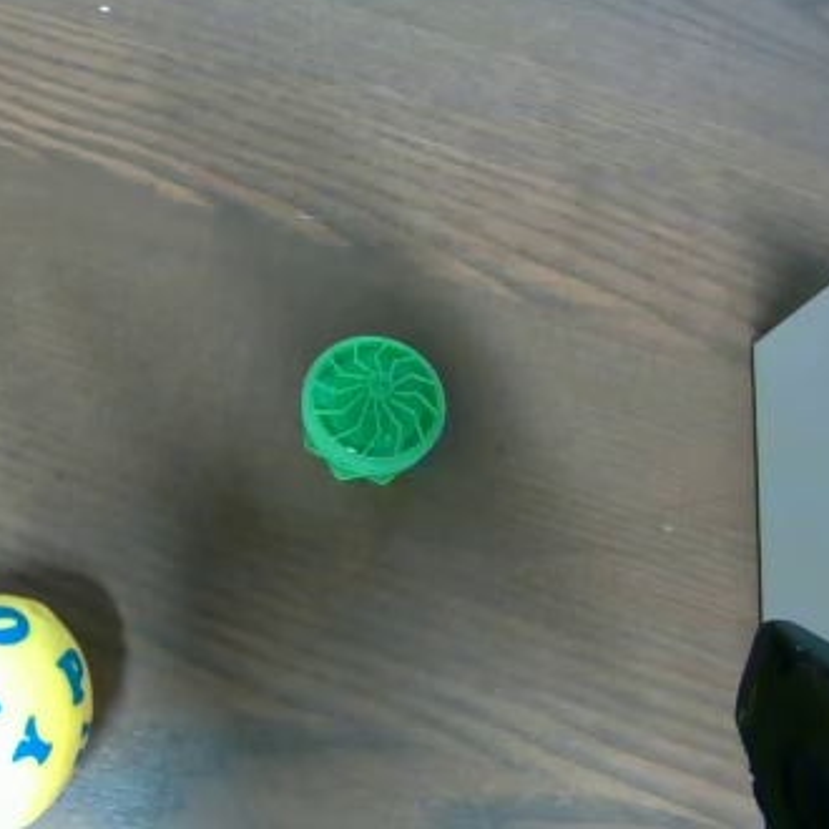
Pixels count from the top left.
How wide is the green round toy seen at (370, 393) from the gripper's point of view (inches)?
2.0 inches wide.

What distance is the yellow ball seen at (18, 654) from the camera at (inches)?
Depth: 8.4 inches.

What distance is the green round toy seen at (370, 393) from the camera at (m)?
0.292 meters.

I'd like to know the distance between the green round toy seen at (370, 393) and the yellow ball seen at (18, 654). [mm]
approx 141 millimeters

